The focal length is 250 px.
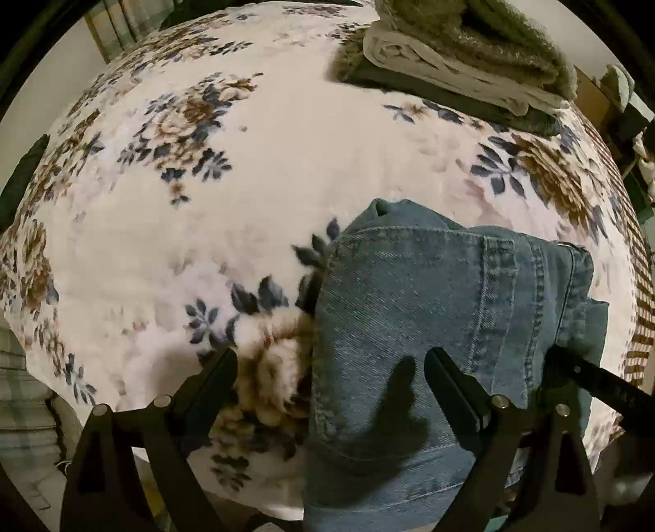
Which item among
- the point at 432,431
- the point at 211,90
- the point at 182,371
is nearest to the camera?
the point at 432,431

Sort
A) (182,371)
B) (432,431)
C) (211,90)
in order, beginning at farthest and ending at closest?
(211,90) > (182,371) > (432,431)

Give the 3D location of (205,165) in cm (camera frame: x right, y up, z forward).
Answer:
(-11.4, 10.3, 19.5)

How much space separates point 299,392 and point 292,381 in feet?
0.033

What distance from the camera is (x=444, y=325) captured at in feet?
0.385

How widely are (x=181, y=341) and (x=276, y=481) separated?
0.141 m

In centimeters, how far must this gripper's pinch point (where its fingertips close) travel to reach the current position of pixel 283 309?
6.1

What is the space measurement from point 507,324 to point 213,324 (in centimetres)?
20.4

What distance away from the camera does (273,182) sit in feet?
0.624

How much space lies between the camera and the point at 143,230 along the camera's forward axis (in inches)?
7.25

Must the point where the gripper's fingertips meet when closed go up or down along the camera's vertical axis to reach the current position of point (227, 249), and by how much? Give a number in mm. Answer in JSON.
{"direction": "up", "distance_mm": 56}

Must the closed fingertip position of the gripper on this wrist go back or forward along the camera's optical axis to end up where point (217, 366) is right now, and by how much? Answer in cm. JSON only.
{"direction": "back", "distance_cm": 4.1}

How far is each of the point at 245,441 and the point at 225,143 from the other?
26.5cm

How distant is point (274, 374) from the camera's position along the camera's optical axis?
17.5cm

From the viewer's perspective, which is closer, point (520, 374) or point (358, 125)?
point (520, 374)

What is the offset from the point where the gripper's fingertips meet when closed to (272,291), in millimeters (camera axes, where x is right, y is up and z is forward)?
(-41, 24, 51)

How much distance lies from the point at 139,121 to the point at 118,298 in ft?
0.852

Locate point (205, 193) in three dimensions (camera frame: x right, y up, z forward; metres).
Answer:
(-0.107, 0.072, 0.189)

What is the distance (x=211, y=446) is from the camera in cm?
15.9

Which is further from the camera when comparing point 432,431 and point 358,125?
point 358,125

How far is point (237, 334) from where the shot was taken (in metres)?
0.180

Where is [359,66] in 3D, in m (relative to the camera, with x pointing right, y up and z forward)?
(0.036, 0.248, 0.217)

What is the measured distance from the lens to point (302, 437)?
6.43 inches

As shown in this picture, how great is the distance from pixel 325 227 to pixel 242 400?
0.149 meters

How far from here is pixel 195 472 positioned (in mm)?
150

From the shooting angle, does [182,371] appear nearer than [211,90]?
Yes

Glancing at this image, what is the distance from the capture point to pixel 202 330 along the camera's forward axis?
179mm
